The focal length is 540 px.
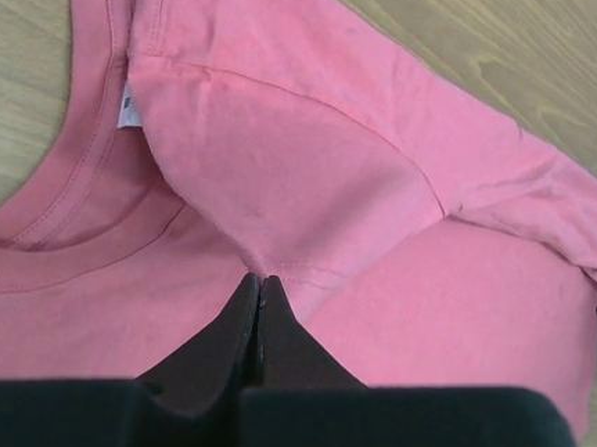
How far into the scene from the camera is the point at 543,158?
50.1 centimetres

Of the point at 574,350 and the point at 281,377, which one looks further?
the point at 574,350

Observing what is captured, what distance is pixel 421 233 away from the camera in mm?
426

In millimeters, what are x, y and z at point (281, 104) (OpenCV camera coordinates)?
(-10, -68, 307)

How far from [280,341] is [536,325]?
0.513m

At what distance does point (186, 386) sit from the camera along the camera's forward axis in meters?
0.076

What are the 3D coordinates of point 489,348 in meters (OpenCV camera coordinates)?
(0.173, 0.113, 0.495)

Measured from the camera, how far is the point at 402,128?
38.2 centimetres

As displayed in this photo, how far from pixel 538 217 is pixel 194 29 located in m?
0.372

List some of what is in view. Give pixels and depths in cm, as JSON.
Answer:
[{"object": "pink cloth", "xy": [294, 143], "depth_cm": 30.8}]

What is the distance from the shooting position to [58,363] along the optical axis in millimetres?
264

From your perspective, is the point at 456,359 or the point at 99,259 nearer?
the point at 99,259

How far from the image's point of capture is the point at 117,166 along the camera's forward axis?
274 millimetres

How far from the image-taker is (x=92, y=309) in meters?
0.271

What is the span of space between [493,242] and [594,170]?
0.670 feet

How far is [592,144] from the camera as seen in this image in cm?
59.1

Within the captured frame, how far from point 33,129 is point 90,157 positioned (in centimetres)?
2.9

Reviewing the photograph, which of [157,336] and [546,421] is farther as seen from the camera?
[157,336]
